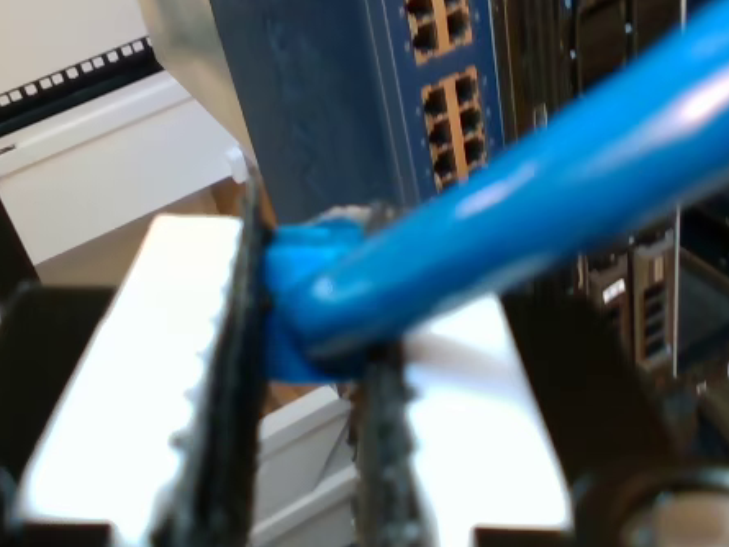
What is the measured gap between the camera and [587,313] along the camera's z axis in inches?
3.69

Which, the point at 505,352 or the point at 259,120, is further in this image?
the point at 259,120

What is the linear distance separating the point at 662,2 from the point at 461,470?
37.8cm

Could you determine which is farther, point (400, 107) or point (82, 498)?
point (400, 107)

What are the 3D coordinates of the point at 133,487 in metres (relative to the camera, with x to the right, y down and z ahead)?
(-0.016, 0.015, 0.069)

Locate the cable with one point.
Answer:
(587,174)

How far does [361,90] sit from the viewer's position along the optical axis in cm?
42.2

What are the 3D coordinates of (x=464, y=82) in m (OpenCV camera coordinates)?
(0.040, -0.077, 0.403)

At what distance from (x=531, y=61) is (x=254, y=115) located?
0.223 meters

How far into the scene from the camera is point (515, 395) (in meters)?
0.081

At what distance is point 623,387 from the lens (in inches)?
3.30

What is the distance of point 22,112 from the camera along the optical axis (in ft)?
4.155

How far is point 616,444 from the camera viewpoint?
0.253 ft

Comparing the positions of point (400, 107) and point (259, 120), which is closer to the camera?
point (400, 107)

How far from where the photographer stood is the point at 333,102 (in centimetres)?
45.8

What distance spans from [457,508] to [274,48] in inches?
17.82

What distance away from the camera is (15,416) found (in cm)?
7.6

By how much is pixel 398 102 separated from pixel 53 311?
31.9 centimetres
